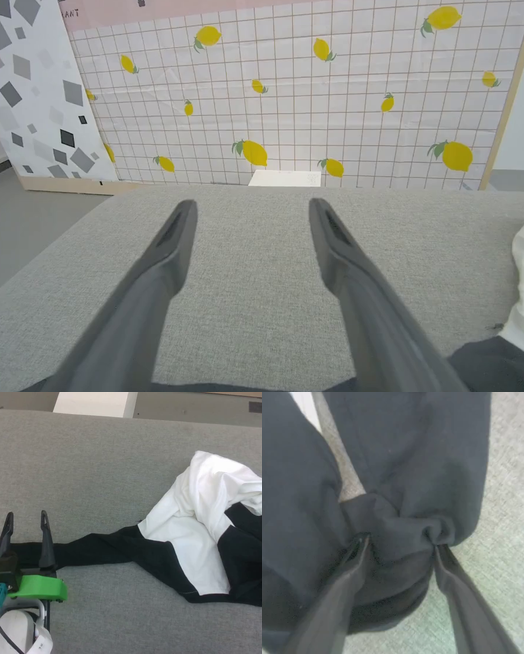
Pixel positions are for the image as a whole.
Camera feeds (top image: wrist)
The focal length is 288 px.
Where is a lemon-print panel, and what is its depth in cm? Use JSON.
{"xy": [309, 104], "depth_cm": 84.9}
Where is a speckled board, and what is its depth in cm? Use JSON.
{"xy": [22, 77], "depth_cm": 104.5}
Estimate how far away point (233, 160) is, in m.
1.008
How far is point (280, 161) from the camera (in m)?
0.966
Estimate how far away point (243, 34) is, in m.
0.796
